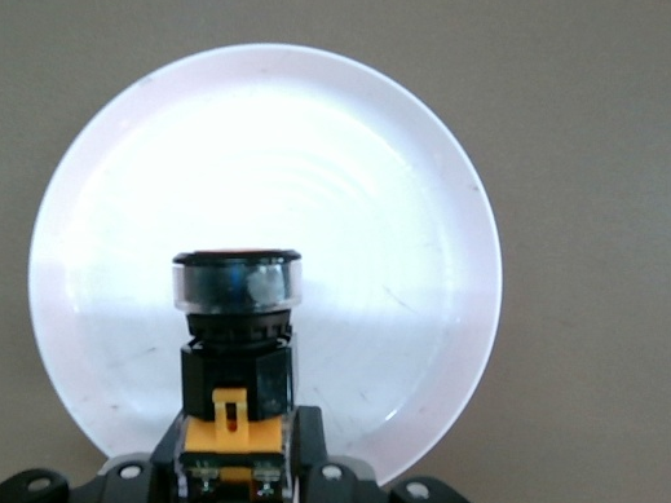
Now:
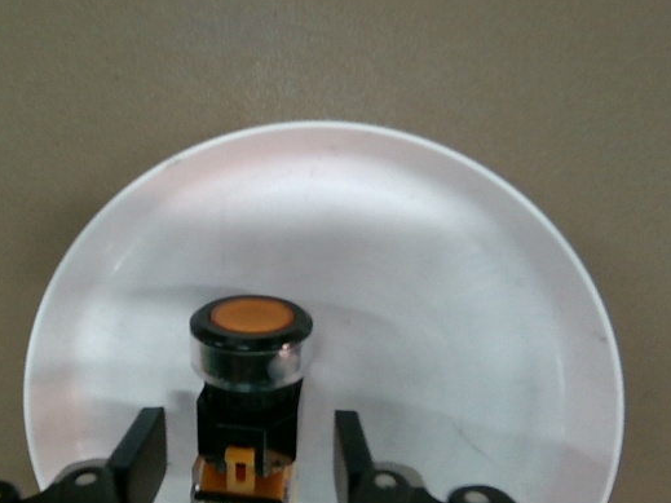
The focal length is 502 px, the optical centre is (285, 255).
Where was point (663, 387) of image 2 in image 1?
[532, 242]
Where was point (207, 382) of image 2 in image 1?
moved
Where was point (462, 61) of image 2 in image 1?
[351, 12]
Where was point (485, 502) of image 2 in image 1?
on the gripper
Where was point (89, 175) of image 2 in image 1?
[71, 115]
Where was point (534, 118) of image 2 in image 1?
[408, 49]
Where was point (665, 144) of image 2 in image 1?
[500, 62]
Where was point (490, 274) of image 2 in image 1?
[391, 161]
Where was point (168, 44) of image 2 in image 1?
[131, 11]
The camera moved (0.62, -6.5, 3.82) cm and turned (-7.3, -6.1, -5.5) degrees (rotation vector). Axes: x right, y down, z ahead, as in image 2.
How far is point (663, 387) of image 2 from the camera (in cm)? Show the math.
In image 1: (532, 242)
Lens distortion: small
Corrected for the turn = (532, 242) rotated by (7.3, 6.1, 5.5) degrees = (608, 203)
Parallax in y = 203 - 387 = -184 px
Pixels from centre = 203 - 255 = -52 px
Depth = (focal length * move down - pixels from centre * move ahead) / parallax = (502 * (-6.5) - (-52) * 3.82) / (-184) = (-3263 - (-198.64)) / (-184) = -3064.36 / (-184) = 16.7 cm
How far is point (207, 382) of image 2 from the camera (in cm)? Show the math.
In image 1: it moved, so can't triangulate
Estimated depth ~ 13.2 cm
